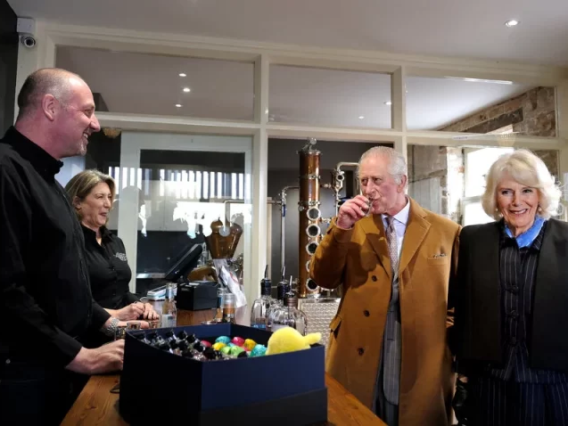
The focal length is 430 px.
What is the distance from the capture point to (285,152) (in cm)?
673

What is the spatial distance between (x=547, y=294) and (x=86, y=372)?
4.67 feet

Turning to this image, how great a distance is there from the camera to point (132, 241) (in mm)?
3691

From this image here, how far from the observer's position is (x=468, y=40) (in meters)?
3.61

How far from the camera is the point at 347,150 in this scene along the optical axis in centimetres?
647

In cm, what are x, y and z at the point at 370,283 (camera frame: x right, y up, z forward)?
(35, -28, 173)

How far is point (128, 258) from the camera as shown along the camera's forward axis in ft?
12.0

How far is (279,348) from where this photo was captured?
2.63 ft

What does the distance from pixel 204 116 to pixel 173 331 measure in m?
3.02

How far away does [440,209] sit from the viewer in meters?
3.98

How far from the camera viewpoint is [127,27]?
345 centimetres

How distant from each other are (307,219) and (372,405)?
1.80 m

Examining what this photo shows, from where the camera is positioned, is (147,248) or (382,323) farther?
(147,248)

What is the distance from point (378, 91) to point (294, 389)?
3875mm

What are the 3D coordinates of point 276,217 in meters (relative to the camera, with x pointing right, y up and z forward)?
(-0.12, -0.07, 7.06)

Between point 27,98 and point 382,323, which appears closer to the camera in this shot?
point 27,98

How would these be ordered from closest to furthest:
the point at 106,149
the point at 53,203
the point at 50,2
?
the point at 53,203, the point at 50,2, the point at 106,149

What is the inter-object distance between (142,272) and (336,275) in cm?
237

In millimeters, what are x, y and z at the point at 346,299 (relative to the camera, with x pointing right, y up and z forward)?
(261, -359, 1799)

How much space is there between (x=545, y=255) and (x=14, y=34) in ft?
12.1

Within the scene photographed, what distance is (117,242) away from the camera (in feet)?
8.44

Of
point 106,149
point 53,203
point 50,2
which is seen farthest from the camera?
point 106,149

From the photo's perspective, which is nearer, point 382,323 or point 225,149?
point 382,323
